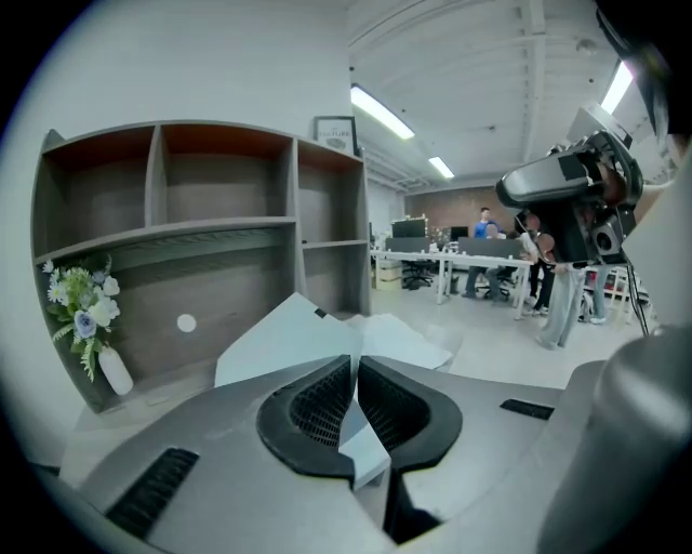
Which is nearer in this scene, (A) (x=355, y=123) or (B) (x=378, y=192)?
(A) (x=355, y=123)

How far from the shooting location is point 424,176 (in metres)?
3.854

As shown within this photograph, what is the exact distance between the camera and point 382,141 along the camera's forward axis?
2520 mm

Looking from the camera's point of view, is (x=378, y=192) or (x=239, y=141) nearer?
(x=239, y=141)

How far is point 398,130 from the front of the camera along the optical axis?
167.5cm

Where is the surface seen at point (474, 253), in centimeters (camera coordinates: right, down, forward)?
(166.6, -29.4, 188.1)

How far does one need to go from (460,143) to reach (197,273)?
4.075 metres

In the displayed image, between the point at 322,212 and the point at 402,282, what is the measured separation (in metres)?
3.130

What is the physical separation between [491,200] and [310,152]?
515.1 cm

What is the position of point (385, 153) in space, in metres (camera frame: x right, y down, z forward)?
(0.749, -2.595, 2.947)

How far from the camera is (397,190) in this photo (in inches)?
193.21

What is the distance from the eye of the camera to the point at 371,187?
4204 millimetres

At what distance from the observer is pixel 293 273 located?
42.5 centimetres

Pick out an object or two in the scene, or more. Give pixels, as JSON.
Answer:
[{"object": "thin blue cover", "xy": [285, 341]}]

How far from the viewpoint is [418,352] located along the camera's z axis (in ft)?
1.203

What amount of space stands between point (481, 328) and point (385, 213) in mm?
3963

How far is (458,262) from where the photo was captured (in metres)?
2.013

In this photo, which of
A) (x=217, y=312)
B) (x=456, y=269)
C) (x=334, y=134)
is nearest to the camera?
(x=217, y=312)
